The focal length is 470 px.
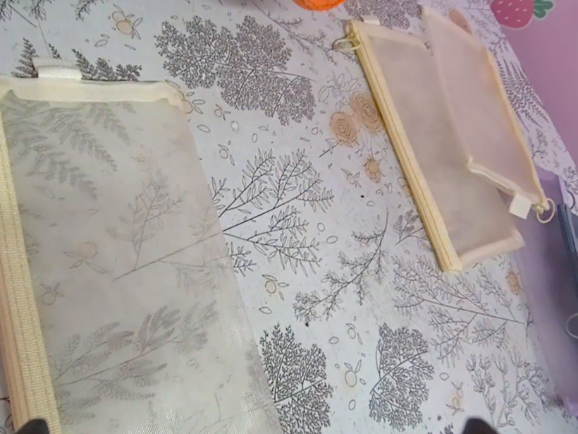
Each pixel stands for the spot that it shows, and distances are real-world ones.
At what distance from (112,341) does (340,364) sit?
138 millimetres

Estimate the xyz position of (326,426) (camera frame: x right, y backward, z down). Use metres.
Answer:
(0.020, -0.278, 0.108)

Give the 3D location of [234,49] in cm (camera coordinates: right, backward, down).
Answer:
(-4.1, -33.6, -11.6)

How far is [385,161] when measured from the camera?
0.397 metres

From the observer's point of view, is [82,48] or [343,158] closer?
[82,48]

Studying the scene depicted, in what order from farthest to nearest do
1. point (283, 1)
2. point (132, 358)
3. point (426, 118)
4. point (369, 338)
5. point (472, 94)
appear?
point (472, 94)
point (426, 118)
point (283, 1)
point (369, 338)
point (132, 358)

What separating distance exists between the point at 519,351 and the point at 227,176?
0.929 feet

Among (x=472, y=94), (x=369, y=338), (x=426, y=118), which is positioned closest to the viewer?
(x=369, y=338)

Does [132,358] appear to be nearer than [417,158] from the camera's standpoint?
Yes

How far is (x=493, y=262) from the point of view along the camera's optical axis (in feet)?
1.433

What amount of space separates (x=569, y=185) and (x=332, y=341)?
44.0 cm

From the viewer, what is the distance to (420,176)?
15.75 inches

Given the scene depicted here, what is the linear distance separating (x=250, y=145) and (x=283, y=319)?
108 millimetres

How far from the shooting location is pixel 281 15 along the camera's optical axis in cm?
38.3

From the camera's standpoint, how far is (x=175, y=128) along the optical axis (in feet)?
0.928

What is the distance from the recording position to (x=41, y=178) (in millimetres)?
228

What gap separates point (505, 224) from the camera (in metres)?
0.443

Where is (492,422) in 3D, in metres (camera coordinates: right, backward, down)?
(0.143, -0.361, 0.134)

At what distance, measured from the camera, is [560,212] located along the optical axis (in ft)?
1.592

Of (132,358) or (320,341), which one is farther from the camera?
(320,341)

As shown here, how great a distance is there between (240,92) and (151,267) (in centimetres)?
13.8

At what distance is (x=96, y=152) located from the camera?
0.818ft

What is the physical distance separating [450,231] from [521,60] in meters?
0.433
